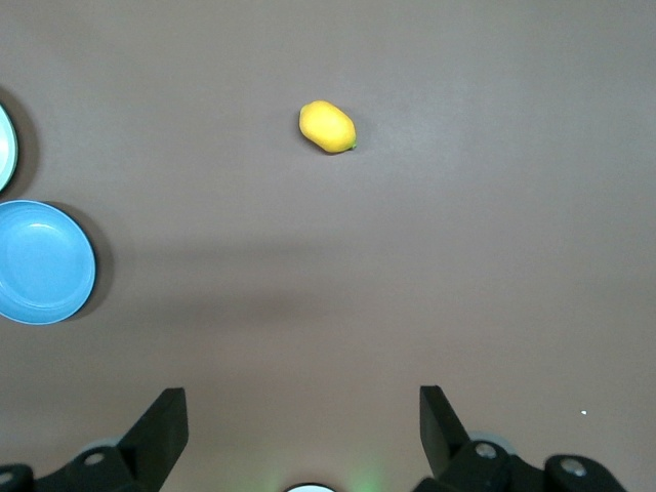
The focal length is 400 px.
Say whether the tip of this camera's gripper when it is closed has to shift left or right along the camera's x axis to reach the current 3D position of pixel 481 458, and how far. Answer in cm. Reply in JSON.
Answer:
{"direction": "right", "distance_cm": 5.0}

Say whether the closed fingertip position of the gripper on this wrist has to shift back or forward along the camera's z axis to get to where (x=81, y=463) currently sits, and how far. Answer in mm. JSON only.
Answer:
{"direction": "back", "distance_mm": 63}

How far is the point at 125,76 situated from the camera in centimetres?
59.1

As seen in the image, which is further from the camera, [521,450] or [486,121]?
[521,450]

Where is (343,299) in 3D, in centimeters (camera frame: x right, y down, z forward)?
(2.2, 8.5, 64.6)

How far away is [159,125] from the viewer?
603 millimetres

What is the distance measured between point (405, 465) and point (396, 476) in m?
0.026

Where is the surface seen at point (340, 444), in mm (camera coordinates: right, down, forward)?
(18, 344, 690)

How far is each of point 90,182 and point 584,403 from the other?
35.22 inches

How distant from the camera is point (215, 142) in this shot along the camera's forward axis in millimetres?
607

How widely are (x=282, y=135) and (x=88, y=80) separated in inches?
11.94

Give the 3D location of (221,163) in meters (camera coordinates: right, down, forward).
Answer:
(-0.168, -0.130, 0.612)

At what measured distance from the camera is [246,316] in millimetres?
652

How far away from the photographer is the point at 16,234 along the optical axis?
0.621 metres

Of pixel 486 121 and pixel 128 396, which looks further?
pixel 128 396

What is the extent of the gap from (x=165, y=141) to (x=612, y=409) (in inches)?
33.97

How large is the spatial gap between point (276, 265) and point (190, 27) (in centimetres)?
37.9

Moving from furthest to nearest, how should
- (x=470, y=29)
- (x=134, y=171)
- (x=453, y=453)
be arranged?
1. (x=134, y=171)
2. (x=470, y=29)
3. (x=453, y=453)

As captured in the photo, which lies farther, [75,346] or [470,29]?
[75,346]

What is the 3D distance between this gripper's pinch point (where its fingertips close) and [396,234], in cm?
48.5

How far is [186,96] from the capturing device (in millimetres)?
596

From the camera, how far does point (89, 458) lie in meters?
0.101

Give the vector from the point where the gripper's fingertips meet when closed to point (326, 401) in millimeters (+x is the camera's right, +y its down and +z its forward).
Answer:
(4, 203, 513)

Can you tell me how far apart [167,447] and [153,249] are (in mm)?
558

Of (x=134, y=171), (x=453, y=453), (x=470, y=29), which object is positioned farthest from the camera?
(x=134, y=171)

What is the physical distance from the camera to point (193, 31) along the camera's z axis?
22.84 inches

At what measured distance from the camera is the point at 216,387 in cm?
67.4
